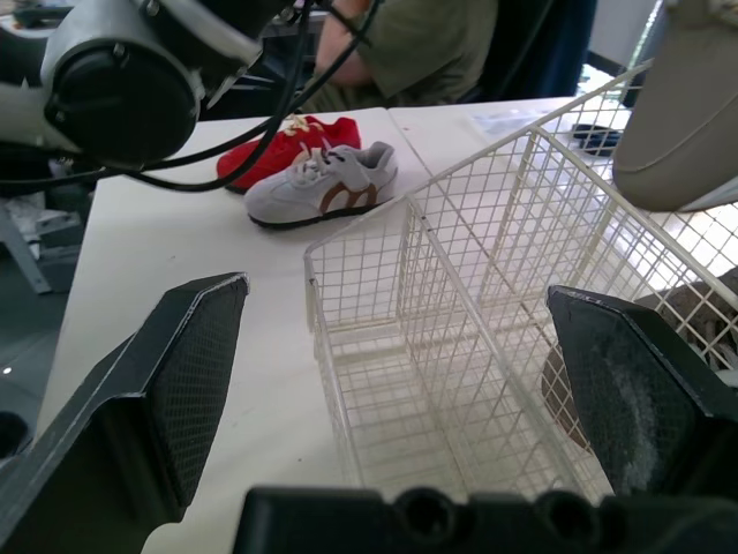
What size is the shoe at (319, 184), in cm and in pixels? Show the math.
Real span ≈ 16.8 cm
Edges: (245, 200), (397, 169)
Span in the image = √((397 − 245)² + (200 − 169)²) = 155 px
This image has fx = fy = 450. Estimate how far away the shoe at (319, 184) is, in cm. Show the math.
Depth = focal length × real span / span in the image = 450 × 16.8 / 155 = 48.8 cm
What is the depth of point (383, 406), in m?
0.296
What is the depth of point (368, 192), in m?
0.474
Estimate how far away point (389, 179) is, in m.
0.491
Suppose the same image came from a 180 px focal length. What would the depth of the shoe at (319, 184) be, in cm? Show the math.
Depth = focal length × real span / span in the image = 180 × 16.8 / 155 = 19.5 cm
